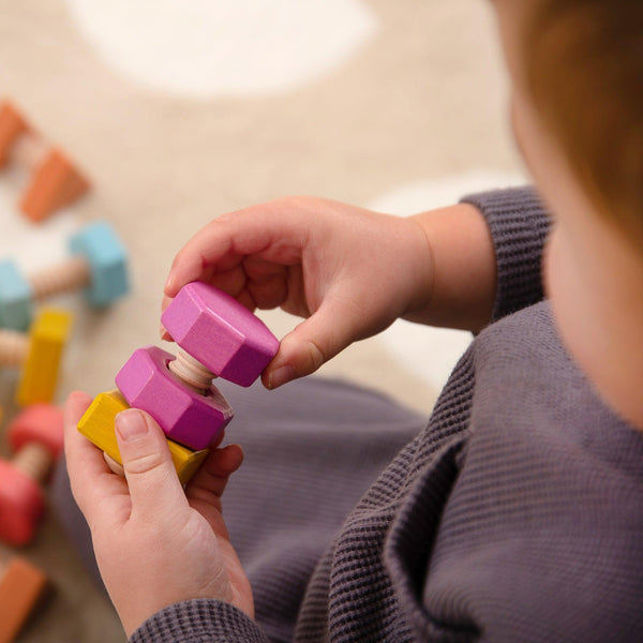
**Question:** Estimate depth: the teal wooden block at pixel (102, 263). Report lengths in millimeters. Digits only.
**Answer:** 615

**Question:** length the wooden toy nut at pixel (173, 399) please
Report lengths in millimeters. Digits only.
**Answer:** 39

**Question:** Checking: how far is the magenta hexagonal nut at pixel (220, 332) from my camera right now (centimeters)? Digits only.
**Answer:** 38.6

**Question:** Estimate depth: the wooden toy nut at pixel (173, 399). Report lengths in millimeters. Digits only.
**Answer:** 394

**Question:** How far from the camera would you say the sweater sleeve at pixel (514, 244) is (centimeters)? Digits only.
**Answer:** 45.8

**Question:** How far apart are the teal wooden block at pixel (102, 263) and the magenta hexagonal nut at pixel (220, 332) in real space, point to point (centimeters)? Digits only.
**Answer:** 24.4

